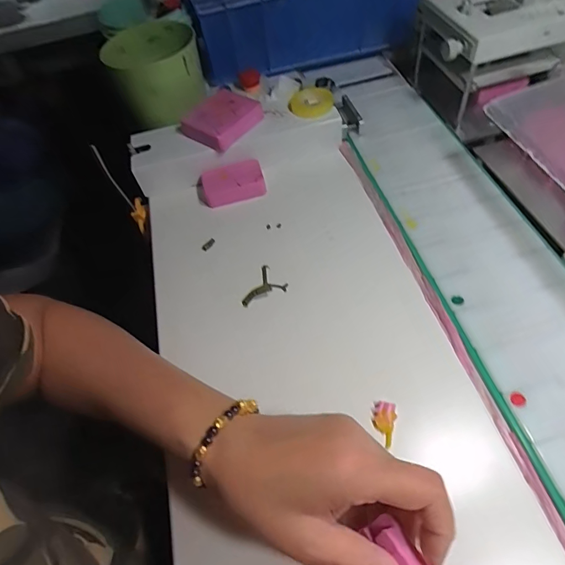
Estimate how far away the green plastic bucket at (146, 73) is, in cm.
52.2
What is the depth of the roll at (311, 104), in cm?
49.4
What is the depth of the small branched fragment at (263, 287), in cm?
39.0
